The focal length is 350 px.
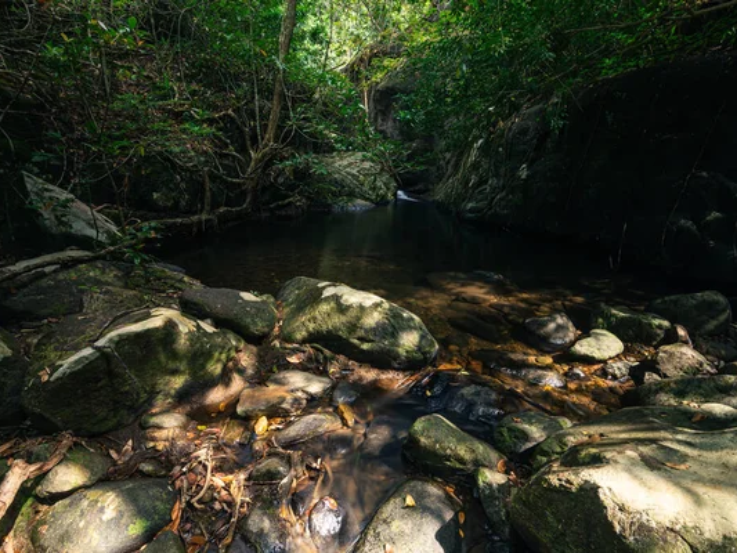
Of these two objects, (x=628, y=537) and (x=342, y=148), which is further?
(x=342, y=148)

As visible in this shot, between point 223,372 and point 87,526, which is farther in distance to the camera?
point 223,372

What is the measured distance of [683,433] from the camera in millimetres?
2056

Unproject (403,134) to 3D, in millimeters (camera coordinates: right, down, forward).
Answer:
(2601, -10560, 25924)

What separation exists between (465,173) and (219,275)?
1223 centimetres

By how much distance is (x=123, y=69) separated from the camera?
4703 millimetres

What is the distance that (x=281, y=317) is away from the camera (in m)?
4.34

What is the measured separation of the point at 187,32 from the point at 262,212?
17.5 feet

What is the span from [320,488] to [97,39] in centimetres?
468

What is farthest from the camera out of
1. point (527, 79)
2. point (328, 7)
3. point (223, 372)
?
point (328, 7)

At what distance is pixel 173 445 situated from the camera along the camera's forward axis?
253cm

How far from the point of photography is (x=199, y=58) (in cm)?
818

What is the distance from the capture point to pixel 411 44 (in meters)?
11.4

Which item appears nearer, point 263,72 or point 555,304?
point 555,304

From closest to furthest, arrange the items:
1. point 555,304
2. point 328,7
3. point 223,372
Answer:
point 223,372 < point 555,304 < point 328,7

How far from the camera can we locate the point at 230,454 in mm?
2548

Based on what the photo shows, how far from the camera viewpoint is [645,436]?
2088 millimetres

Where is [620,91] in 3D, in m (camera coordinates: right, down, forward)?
(5.61, -4.11, 7.67)

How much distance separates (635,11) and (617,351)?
602 cm

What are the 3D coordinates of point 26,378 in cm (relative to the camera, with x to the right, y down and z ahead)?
(-234, 70, 242)

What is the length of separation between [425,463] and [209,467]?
148 centimetres

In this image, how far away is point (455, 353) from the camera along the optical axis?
14.0 ft

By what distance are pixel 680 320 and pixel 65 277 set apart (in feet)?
25.2
